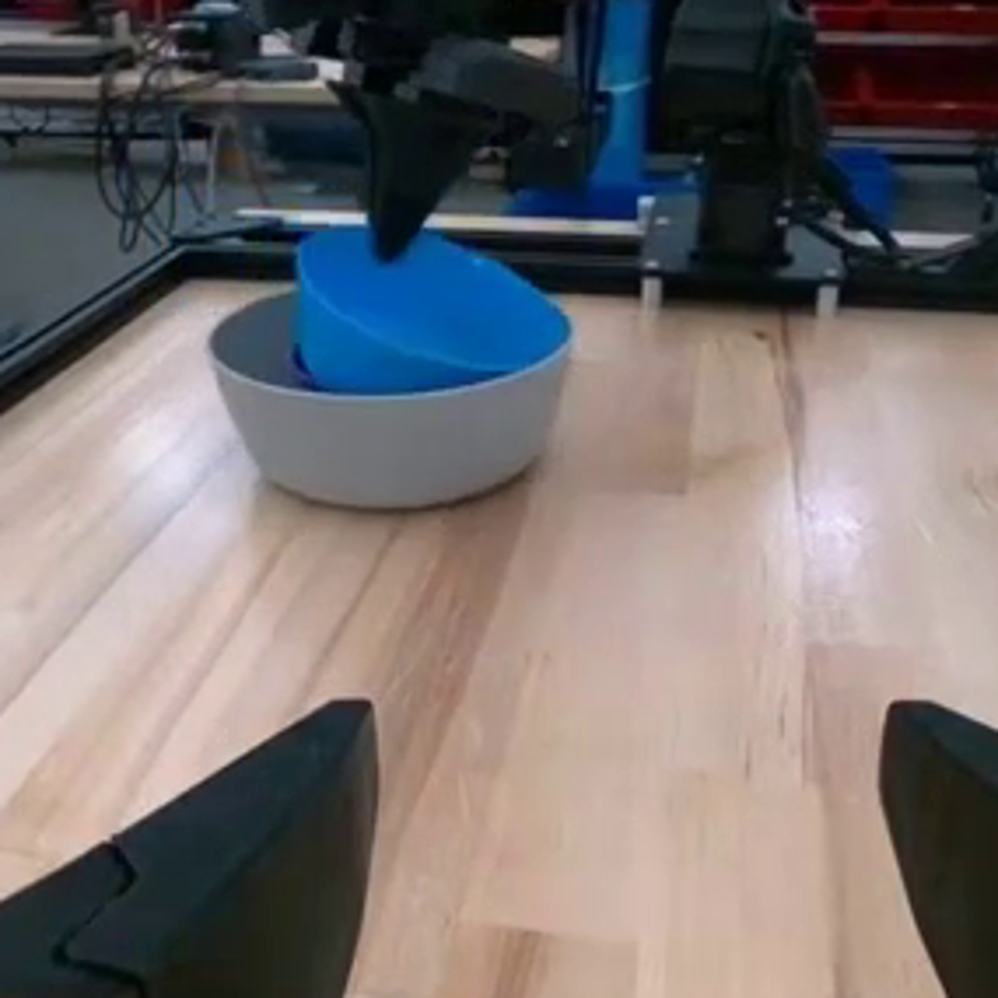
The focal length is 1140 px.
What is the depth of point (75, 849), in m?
0.316
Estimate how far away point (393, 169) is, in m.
0.495
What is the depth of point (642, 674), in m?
0.386
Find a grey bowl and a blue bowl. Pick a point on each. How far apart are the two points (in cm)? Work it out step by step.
Grey bowl: at (421, 449), depth: about 47.0 cm
Blue bowl: at (397, 348), depth: about 45.7 cm
Gap across the image: about 4.1 cm
Depth gap = 47.0 - 45.7 = 1.3 cm
Distance = sqrt(gap across the image^2 + depth gap^2) = sqrt(4.1^2 + 1.3^2) = 4.3 cm
